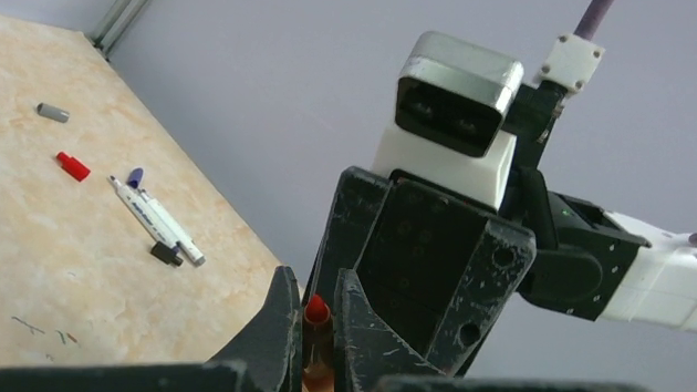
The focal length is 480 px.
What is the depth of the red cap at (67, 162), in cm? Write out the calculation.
True span ≈ 3.5 cm
Endpoints: (57, 154), (85, 176)
Span in the image = sqrt((85 - 57)^2 + (176 - 154)^2) = 36 px
Distance = focal length * true span / span in the image = 480 * 3.5 / 36 = 46.7 cm
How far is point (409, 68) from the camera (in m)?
0.181
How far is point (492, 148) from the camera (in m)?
0.199
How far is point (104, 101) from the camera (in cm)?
62.8
